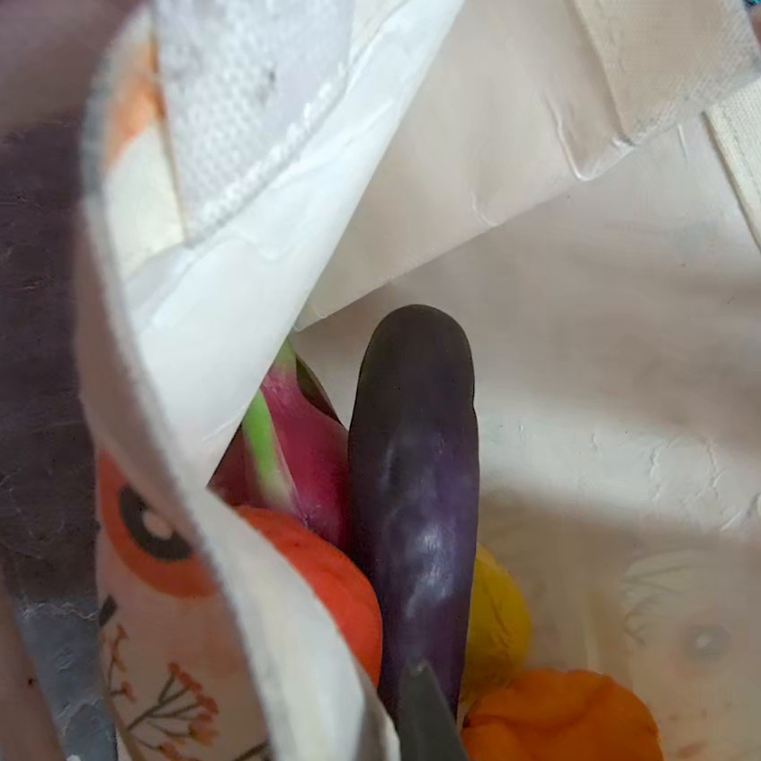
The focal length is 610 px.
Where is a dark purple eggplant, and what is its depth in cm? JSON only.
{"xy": [412, 424], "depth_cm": 21.7}
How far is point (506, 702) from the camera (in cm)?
20.9
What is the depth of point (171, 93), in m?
0.061
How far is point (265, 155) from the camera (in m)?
0.076
